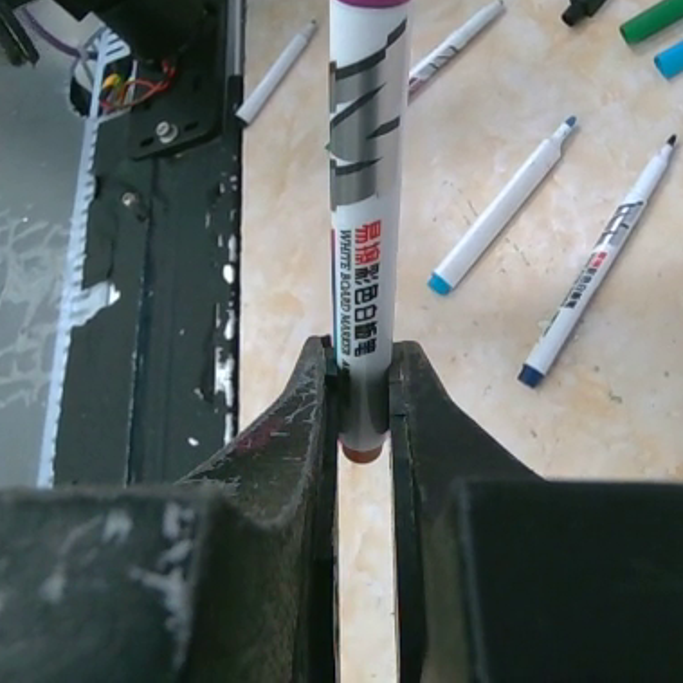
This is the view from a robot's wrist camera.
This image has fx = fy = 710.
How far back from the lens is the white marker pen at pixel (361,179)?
about 9.8 cm
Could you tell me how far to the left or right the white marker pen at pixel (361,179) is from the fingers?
left 0.1 cm
